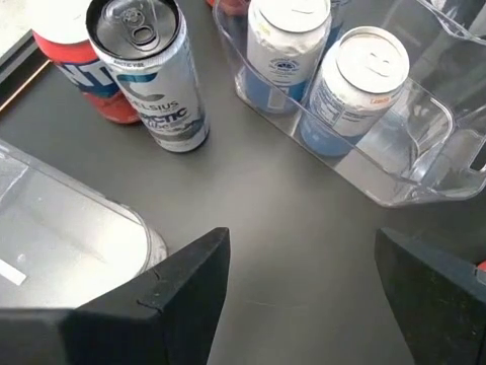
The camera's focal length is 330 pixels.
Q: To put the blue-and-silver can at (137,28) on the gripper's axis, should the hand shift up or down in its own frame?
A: The gripper should go up.
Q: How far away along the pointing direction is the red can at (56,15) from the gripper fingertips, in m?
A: I'd say 0.152 meters.
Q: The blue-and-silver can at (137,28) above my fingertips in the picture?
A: Yes.
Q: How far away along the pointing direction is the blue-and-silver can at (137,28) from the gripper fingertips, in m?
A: I'd say 0.116 meters.
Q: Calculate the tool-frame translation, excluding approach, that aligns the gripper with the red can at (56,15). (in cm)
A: You'd move 16.3 centimeters left and 8.9 centimeters up.
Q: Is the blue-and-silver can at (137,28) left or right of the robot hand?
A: The answer is left.
